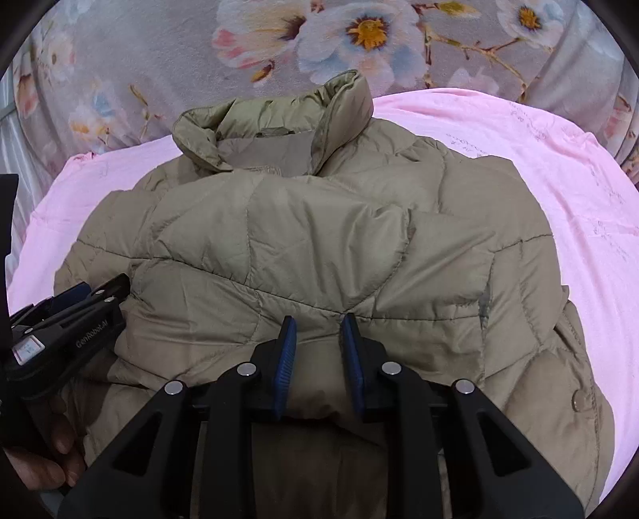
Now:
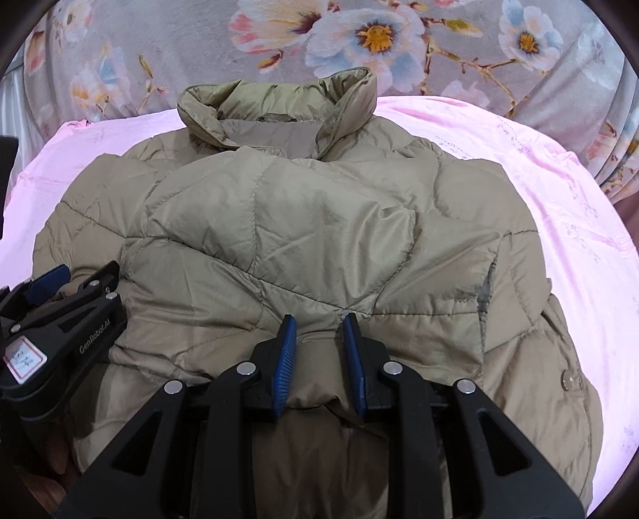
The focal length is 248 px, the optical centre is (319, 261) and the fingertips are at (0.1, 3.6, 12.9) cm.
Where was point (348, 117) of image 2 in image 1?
[336, 126]
